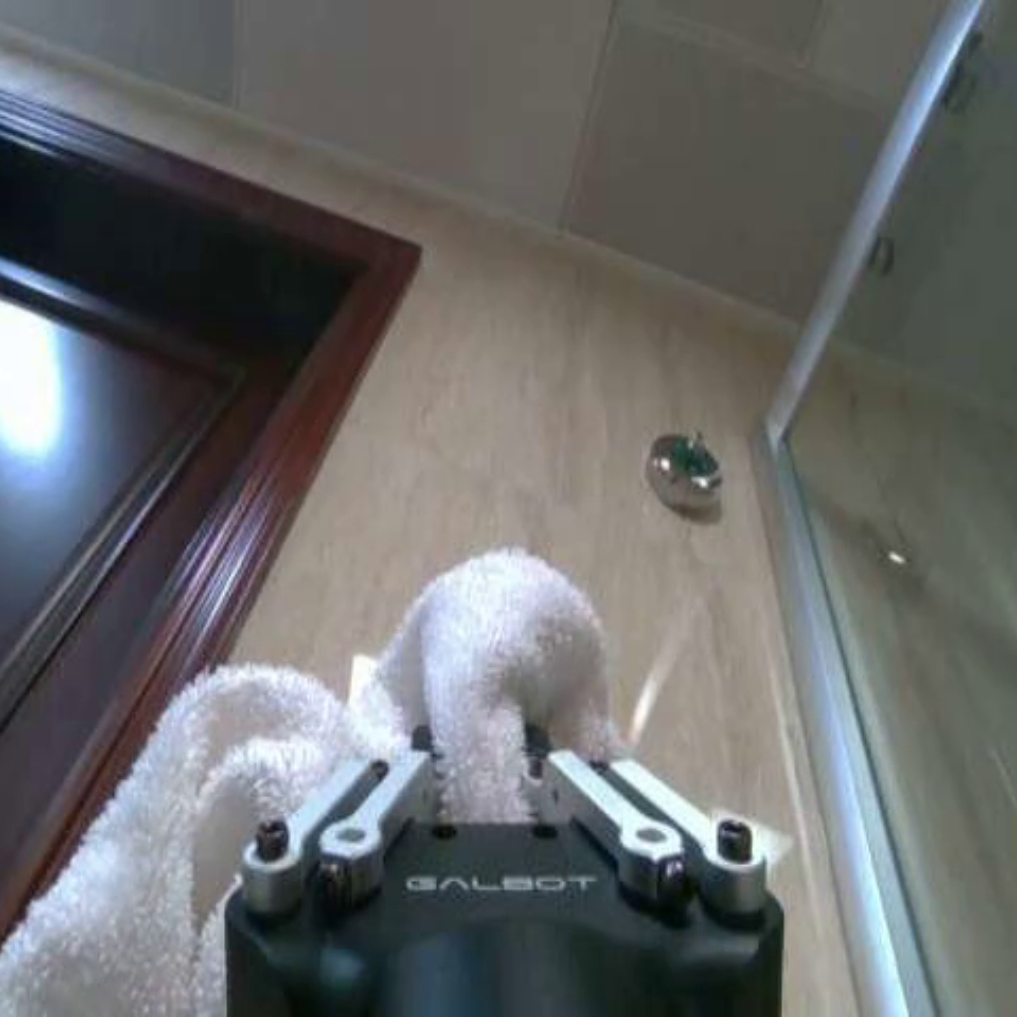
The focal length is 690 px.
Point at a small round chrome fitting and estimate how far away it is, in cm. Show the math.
Position in the image: (683, 469)
Endpoints: (645, 475), (721, 475)
Span in pixels = 721 - 645 = 76 px
Actual span ≈ 9.4 cm
Depth = focal length × actual span / span in pixels = 690 × 9.4 / 76 = 85.3 cm
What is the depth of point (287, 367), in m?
1.019
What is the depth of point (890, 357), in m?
0.758
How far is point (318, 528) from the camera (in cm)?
67.4
